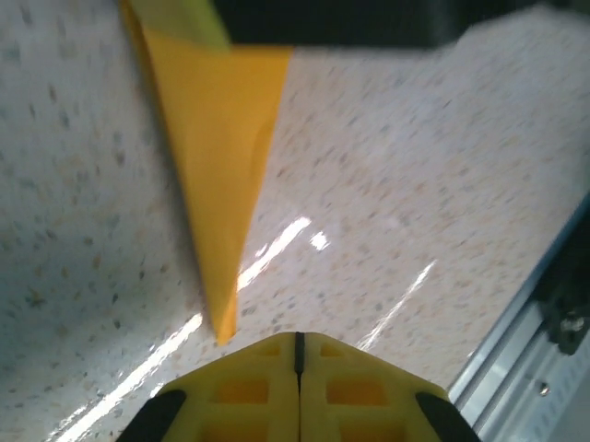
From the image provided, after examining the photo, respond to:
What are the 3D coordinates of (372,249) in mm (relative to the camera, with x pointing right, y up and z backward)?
(35, -13, -159)

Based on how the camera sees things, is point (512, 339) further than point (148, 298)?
Yes

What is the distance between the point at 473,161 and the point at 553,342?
0.541 feet

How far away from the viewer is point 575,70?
0.751ft

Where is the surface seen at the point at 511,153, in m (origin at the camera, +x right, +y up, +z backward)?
(0.124, 0.039, -0.205)

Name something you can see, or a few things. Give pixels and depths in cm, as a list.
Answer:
- paper plane (217, 157): 11.5 cm

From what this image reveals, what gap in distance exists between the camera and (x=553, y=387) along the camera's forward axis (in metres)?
0.267

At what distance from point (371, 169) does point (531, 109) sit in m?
0.128

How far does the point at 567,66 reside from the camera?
0.732ft

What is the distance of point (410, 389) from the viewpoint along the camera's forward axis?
0.063 m

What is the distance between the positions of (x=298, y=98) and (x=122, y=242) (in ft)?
0.256

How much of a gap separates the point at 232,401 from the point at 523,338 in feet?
0.784

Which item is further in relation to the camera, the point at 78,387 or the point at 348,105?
the point at 348,105

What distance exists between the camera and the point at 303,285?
0.143 meters

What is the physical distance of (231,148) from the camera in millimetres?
118

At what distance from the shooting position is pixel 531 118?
0.690ft

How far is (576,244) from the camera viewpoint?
0.250 meters

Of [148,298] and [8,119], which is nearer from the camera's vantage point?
[8,119]
